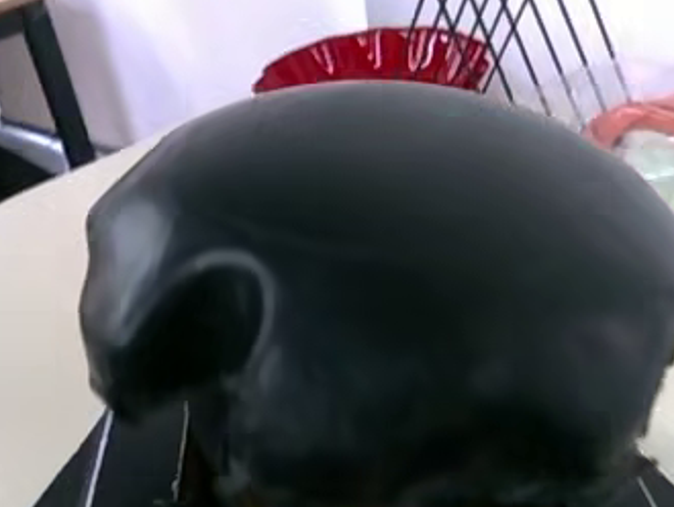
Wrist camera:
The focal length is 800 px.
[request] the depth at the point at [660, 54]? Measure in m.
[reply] ~0.728 metres
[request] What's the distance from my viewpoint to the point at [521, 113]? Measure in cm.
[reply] ~7.2 centimetres
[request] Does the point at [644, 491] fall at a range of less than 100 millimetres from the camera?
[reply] yes
